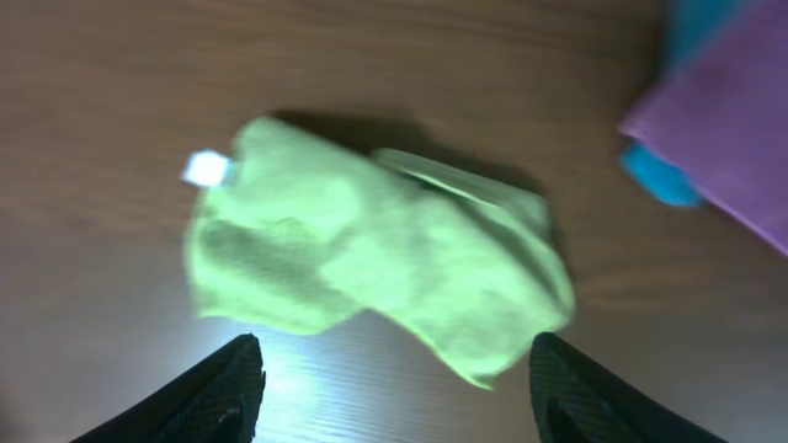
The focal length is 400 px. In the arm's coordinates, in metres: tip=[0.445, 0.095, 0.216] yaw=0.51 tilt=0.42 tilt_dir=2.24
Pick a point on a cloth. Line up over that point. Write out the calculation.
Cloth: pixel (371, 260)
Going straight down, the gripper lands at: (411, 263)
Gap right in the picture ≈ -0.029 m
Gap up in the picture ≈ 0.002 m
Picture right, in the arm's axes = (cos(yaw), sin(yaw)) = (cos(0.51), sin(0.51)) = (0.873, 0.488)
Picture up, in the arm's axes = (-sin(yaw), cos(yaw)) = (-0.488, 0.873)
Move = gap right × picture right + gap up × picture up = -0.029 × (0.873, 0.488) + 0.002 × (-0.488, 0.873) = (-0.026, -0.012) m
Goal = tip + move = (0.445, 0.095) + (-0.026, -0.012) = (0.419, 0.083) m
Length of the move = √((-0.026)² + (-0.012)²) = 0.029 m
Already lined up (within 0.02 m)? 0.029 ≥ 0.02, so no
